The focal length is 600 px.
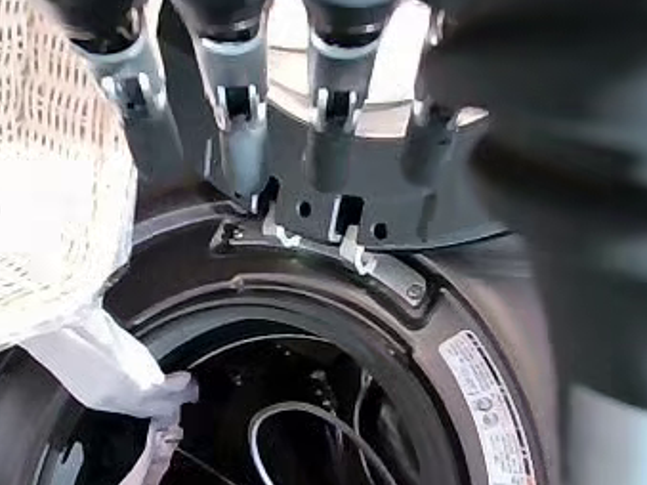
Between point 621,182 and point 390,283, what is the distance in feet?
1.13

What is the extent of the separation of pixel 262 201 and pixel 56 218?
142mm

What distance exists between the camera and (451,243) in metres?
0.37

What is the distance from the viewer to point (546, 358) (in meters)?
0.35

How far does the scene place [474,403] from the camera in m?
0.35

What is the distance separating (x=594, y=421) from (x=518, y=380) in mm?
293

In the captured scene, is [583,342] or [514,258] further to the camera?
[514,258]

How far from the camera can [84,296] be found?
34.2 centimetres

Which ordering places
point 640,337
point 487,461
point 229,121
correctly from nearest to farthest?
point 640,337 → point 229,121 → point 487,461

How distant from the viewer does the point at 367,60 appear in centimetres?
14.4

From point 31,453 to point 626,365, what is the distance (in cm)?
45.2

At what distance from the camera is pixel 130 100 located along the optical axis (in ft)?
0.44

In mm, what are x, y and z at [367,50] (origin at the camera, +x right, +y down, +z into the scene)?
(9, -40, 140)

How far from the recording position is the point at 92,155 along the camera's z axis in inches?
13.01

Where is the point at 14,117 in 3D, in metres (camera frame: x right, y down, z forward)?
(-0.167, -0.067, 0.325)

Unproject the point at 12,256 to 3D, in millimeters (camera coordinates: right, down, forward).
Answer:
(-177, 7, 330)

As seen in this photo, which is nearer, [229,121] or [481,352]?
[229,121]

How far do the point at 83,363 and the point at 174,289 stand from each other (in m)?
0.10

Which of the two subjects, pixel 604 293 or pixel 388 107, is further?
pixel 388 107

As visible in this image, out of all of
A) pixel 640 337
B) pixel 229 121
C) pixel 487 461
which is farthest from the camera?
pixel 487 461

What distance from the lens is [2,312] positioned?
0.31 metres

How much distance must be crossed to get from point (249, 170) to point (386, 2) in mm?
61

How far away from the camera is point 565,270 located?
6.6 centimetres
